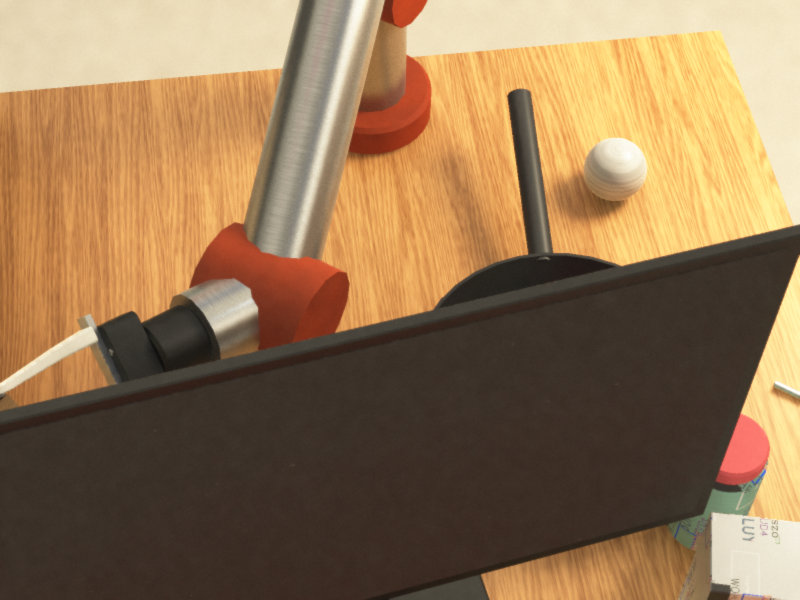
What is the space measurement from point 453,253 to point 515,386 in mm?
492

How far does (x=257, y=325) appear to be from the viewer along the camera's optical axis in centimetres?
113.9

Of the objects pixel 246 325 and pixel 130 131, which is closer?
pixel 246 325

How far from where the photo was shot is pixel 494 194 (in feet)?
4.521

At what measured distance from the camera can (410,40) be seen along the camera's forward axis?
2530mm

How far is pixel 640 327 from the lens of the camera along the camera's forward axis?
0.842 metres

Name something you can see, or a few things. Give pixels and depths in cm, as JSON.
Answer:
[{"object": "ball", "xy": [615, 169], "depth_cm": 133.3}]

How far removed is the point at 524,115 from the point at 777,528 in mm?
480

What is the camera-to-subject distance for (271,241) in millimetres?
1154

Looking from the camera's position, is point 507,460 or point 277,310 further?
point 277,310

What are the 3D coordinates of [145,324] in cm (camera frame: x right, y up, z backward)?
(-18.8, -1.8, -111.5)

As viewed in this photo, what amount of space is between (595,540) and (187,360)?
0.323 meters

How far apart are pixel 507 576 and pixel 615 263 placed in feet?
0.949

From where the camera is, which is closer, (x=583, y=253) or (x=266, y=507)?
(x=266, y=507)

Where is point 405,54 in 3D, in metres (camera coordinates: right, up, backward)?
(0.005, 0.221, -1.362)

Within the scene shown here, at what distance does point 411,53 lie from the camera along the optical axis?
2.512 metres

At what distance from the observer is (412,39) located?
253.2 centimetres

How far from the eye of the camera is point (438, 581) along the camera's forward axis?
1031mm
